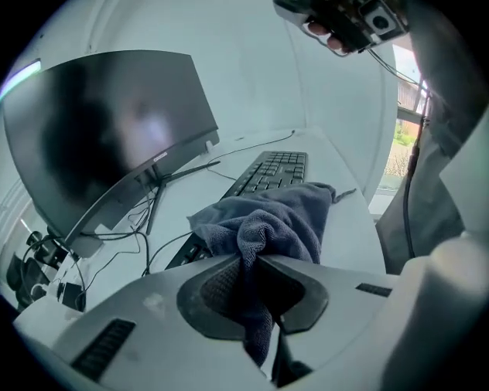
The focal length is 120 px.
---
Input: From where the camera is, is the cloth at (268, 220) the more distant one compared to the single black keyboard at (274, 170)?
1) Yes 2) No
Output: 2)
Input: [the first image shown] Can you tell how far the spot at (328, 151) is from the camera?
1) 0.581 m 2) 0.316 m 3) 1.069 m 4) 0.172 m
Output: 2)
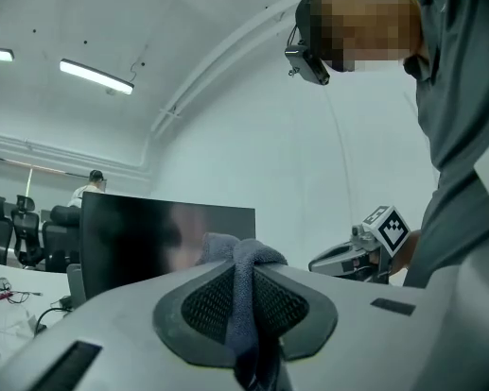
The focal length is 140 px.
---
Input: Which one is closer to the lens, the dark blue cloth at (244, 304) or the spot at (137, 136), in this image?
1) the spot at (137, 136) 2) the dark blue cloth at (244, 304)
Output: 2)
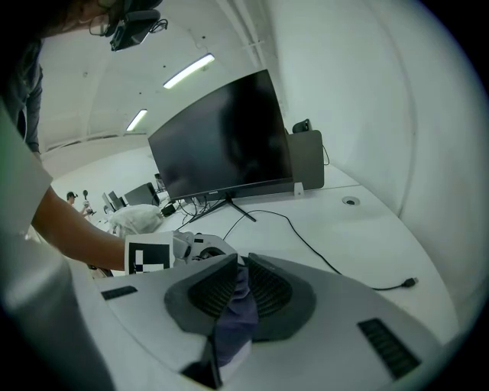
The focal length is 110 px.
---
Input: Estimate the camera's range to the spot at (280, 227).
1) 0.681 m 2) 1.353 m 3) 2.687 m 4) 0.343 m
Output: 4)
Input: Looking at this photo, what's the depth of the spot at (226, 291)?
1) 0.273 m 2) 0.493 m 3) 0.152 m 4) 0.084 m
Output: 4)
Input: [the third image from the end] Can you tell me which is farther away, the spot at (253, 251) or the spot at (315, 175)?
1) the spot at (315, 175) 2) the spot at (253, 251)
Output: 1)
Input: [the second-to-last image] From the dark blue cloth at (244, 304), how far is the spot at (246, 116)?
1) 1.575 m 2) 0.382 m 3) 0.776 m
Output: 1)
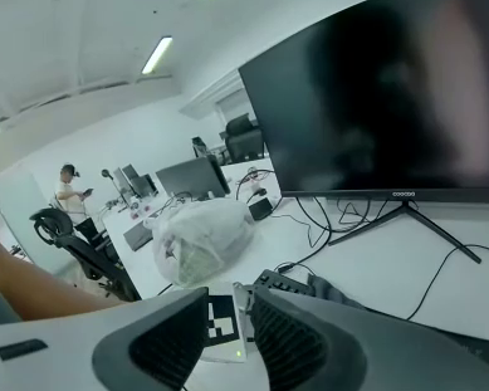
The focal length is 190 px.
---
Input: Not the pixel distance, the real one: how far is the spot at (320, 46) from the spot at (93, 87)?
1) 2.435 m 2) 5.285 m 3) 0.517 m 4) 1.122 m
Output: 2)
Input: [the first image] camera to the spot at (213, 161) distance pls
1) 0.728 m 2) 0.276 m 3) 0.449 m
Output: 3)
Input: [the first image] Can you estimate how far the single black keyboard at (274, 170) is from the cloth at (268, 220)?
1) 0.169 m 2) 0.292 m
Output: 1)
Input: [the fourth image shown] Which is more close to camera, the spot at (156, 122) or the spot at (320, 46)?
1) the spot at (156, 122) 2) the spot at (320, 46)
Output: 2)
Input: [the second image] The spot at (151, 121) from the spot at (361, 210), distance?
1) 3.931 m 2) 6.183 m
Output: 1)
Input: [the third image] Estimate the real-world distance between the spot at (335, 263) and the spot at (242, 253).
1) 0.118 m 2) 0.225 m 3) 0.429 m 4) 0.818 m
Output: 2)
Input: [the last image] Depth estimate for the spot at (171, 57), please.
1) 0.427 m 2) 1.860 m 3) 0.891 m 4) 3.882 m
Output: 4)
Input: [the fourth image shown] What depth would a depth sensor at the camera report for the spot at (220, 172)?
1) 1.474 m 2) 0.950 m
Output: 2)
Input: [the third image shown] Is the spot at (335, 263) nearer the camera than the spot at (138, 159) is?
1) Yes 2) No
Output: 1)
